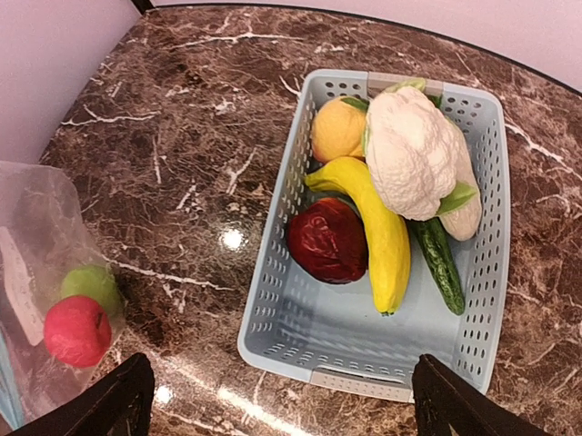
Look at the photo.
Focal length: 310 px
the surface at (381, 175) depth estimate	21.2 cm
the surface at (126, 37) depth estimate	57.5 cm
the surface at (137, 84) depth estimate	49.7 cm
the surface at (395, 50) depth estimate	39.6 cm
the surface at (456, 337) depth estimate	27.0 cm
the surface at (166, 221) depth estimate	38.8 cm
